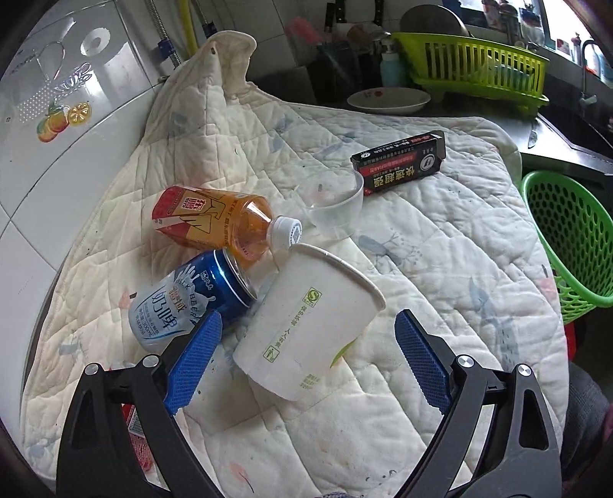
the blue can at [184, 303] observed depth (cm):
15.6
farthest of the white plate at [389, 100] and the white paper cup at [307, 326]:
white plate
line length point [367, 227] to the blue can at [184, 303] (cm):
17.7
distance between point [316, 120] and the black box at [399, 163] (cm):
21.9
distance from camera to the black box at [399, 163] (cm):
23.4
